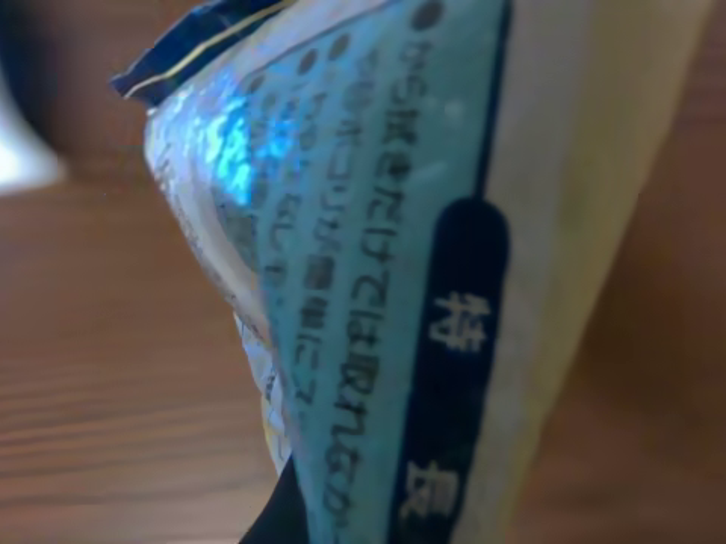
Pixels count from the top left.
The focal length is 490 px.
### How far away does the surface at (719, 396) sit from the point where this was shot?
25.8 cm.

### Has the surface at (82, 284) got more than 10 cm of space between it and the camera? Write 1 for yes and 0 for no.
1

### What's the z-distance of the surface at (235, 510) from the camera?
22.1 cm.

